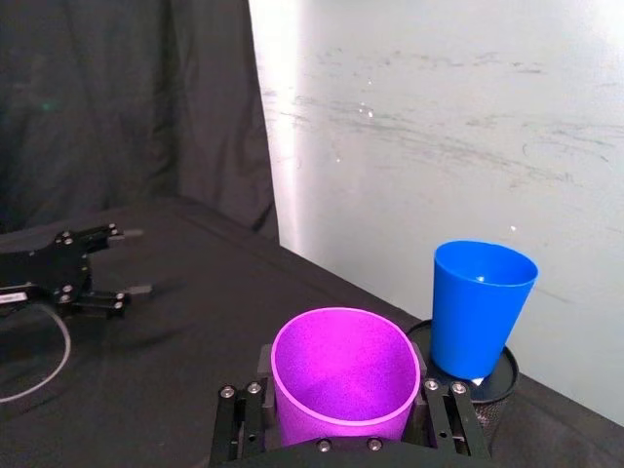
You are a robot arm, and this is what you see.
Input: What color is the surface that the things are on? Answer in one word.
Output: Black
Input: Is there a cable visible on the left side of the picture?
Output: Yes, a light-colored cable curves along the left side.
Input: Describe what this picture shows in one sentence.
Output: A black gripper holds a purple cup over a dark cloth-covered surface, with a blue cup resting on a black mesh holder beside a pale wall panel and another robot gripper off to the left.
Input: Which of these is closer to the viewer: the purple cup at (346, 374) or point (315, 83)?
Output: The purple cup at (346, 374) is nearer the lens.
